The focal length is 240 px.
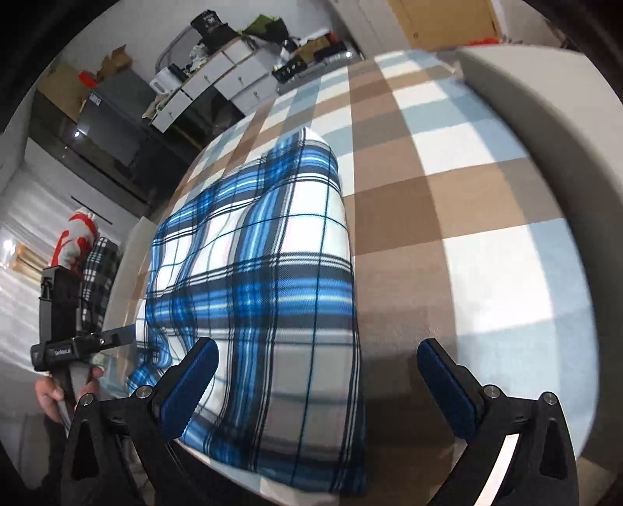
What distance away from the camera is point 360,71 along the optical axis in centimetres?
34.2

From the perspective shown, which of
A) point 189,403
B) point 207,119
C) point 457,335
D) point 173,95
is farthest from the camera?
point 207,119

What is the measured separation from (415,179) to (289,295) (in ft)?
0.43

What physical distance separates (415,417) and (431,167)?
0.577ft

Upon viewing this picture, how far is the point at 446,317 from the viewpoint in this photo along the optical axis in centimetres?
11.9

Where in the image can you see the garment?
(272, 253)

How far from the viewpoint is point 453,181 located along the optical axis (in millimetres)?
148

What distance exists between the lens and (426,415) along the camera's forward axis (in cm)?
10.1

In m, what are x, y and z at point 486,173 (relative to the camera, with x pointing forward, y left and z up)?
(0.136, -0.127, 0.072)

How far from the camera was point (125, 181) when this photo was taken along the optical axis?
1.71 m

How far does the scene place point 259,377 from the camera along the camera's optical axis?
4.79 inches

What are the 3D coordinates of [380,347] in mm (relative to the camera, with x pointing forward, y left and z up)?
(133, -38, -46)

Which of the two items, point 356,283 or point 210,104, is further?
point 210,104

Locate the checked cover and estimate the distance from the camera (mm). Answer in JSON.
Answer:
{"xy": [447, 194], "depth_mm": 147}

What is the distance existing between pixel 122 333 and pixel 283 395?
0.895 feet

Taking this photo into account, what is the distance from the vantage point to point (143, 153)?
4.616 ft

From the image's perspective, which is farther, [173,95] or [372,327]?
[173,95]

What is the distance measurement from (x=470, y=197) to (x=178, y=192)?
63.0cm

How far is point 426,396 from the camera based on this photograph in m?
0.11
